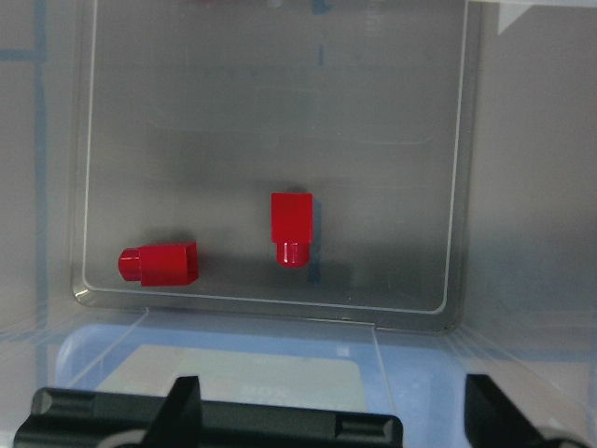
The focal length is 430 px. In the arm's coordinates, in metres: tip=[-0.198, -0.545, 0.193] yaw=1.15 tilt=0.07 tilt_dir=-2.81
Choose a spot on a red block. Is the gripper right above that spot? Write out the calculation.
Red block: pixel (156, 265)
Spot straight below the gripper: (328, 287)
Error right in the image ≈ -0.126 m
Error up in the image ≈ 0.022 m
Image right, in the arm's axes = (cos(yaw), sin(yaw)) = (cos(1.15), sin(1.15)) = (0.408, 0.913)
Image up, in the arm's axes = (-sin(yaw), cos(yaw)) = (-0.913, 0.408)
Move = error right × image right + error up × image up = -0.126 × (0.408, 0.913) + 0.022 × (-0.913, 0.408) = (-0.071, -0.106) m
New position = tip + move = (-0.198, -0.545) + (-0.071, -0.106) = (-0.269, -0.651) m
Length of the move = √((-0.071)² + (-0.106)²) = 0.128 m
Lined up (within 0.02 m)? 0.128 ≥ 0.02, so no
